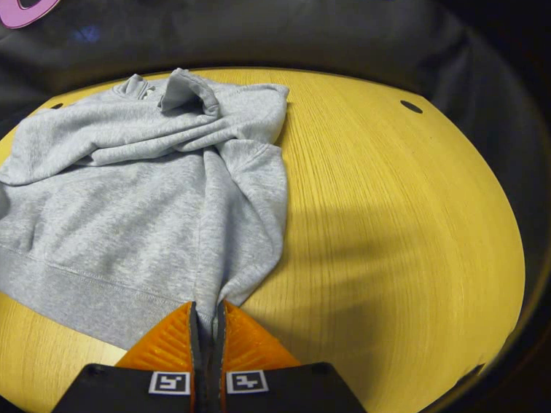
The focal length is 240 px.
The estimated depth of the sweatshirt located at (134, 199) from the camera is 17.8 centimetres.
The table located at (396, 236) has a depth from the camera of 19.5 centimetres.
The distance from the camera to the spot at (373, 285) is 16.3 centimetres.
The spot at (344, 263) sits 17.3 centimetres from the camera.
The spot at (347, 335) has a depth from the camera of 13.6 centimetres.
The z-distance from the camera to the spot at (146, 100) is 22.7 centimetres.
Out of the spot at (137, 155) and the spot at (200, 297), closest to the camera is the spot at (200, 297).
